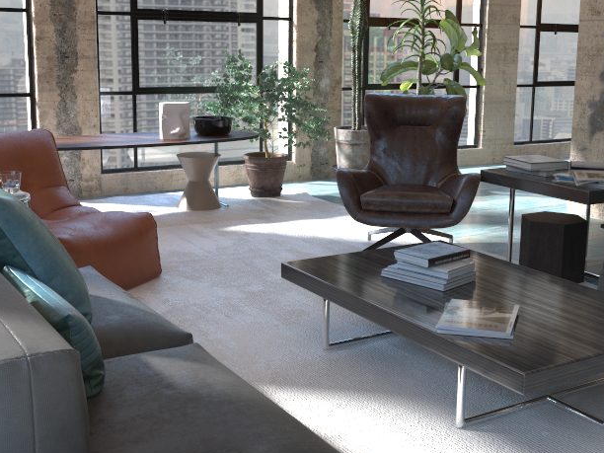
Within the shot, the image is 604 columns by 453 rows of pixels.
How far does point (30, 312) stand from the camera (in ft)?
6.54

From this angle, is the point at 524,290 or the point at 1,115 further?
the point at 1,115

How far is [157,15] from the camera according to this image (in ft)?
23.3

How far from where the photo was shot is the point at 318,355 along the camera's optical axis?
11.8 ft

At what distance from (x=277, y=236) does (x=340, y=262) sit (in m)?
1.86

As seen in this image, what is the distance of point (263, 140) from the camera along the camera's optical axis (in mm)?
7068

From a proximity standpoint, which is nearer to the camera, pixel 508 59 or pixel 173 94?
pixel 173 94

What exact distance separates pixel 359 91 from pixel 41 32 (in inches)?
104

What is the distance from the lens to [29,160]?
4685 millimetres

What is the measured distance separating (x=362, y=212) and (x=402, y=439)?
7.17ft

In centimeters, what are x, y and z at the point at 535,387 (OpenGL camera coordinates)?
(71, -49, -263)

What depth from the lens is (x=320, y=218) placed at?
20.5 ft

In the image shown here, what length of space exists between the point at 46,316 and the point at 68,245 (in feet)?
6.28

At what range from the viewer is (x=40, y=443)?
1.76 metres

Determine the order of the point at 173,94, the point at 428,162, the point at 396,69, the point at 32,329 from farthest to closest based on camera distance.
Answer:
the point at 396,69 → the point at 173,94 → the point at 428,162 → the point at 32,329

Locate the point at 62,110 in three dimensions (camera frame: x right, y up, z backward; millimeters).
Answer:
(-1823, 892, -6793)

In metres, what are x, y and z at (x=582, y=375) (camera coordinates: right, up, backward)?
(0.89, -0.47, -2.73)

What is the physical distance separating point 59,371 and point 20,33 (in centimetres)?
541

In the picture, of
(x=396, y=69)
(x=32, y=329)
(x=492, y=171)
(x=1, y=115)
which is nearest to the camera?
(x=32, y=329)

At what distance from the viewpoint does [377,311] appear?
3.24 metres

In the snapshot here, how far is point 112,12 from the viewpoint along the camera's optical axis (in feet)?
22.7

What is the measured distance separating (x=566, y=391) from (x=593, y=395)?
0.37 feet

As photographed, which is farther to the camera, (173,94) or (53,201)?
(173,94)
